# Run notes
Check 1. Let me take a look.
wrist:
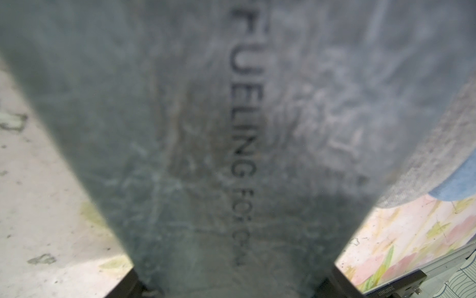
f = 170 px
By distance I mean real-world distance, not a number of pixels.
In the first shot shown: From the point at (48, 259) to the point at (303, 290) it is 4.3 inches.
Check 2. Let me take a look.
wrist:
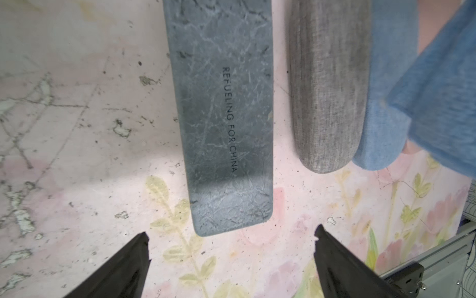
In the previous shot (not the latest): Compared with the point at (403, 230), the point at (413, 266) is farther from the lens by 3.4 inches.
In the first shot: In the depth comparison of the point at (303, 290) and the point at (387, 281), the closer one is the point at (303, 290).
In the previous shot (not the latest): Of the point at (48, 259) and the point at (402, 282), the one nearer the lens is the point at (48, 259).
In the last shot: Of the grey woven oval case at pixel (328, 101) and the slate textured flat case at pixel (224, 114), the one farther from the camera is the grey woven oval case.
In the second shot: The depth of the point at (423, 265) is 13.1 inches.
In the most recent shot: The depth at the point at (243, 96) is 4.4 inches.
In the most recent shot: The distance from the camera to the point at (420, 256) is 13.3 inches.
